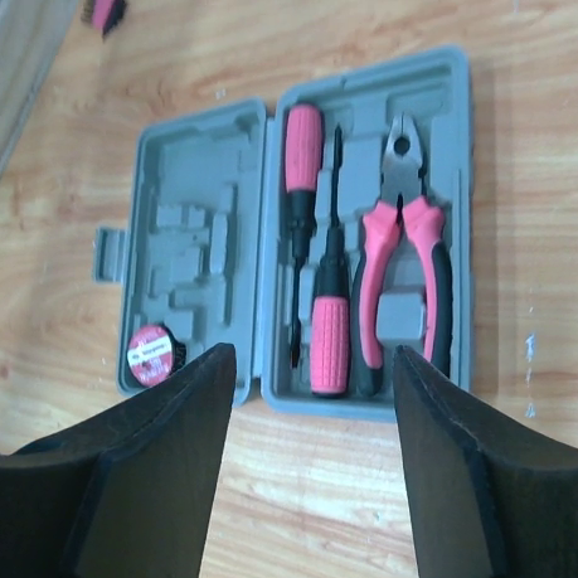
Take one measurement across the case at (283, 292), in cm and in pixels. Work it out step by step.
Real size ≈ 19.5 cm
Edges: (283, 96), (283, 411)
Size in pixels = 411 - 96 = 315 px
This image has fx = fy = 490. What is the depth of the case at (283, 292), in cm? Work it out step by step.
Distance from the camera = focal length × real size / size in pixels = 490 × 19.5 / 315 = 30.3 cm
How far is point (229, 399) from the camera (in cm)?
14.5
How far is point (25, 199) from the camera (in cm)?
48.0
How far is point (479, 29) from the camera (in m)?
0.282
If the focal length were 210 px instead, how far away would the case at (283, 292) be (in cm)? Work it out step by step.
Distance from the camera = focal length × real size / size in pixels = 210 × 19.5 / 315 = 13.0 cm
